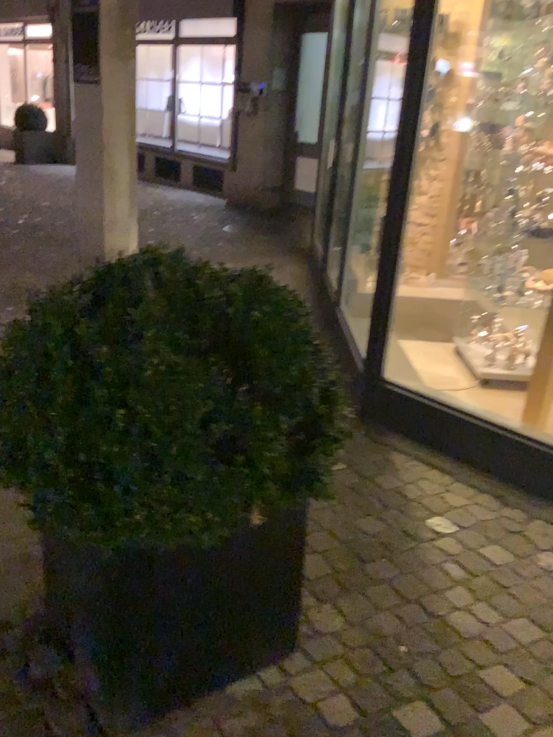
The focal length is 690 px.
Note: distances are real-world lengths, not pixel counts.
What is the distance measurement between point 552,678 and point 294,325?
1155 mm

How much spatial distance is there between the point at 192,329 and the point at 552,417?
241 cm

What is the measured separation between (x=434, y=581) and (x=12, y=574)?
4.16ft

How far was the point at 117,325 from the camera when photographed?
4.66 ft

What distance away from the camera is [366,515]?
2.46m

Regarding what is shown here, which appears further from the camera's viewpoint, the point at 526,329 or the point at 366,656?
the point at 526,329

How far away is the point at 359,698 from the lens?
1681 mm

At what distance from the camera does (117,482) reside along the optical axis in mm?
1276

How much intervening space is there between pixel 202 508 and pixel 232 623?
1.64 feet

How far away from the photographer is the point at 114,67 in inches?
167

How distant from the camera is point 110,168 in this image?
444 cm

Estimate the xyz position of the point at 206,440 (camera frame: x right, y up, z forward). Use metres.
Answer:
(-0.14, -0.14, 1.39)

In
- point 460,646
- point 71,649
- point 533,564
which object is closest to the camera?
point 71,649

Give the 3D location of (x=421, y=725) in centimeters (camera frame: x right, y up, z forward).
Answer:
(34, -84, 162)

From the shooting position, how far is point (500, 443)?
8.91ft

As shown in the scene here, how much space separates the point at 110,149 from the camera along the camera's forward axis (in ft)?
14.4

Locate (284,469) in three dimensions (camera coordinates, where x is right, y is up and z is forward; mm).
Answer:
(16, -204, 1394)

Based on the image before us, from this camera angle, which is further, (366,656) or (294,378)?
(366,656)

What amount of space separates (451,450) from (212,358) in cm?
172

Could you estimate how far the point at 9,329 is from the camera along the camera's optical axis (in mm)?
1474

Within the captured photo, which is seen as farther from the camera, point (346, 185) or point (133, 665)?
point (346, 185)

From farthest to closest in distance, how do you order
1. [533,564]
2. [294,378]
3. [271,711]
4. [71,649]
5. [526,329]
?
[526,329] > [533,564] > [71,649] > [271,711] > [294,378]

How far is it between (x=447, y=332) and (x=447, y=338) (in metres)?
0.10
